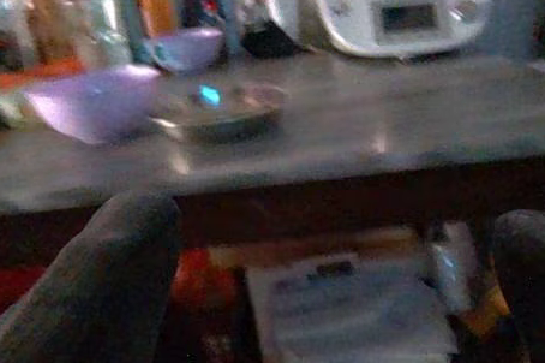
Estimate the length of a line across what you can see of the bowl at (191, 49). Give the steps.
Actual span: about 12.7 cm
Endpoints: (154, 60), (223, 41)
Apparent span = sqrt((223 - 154)^2 + (60 - 41)^2) = 72 px
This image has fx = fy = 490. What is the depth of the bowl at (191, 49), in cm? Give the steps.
Distance from the camera = focal length * actual span / apparent span = 490 * 12.7 / 72 = 86.4 cm
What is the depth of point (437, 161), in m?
0.425
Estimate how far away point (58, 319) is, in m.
0.061
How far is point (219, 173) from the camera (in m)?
0.423
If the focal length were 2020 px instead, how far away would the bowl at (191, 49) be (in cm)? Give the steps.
Distance from the camera = focal length * actual span / apparent span = 2020 * 12.7 / 72 = 356.3 cm
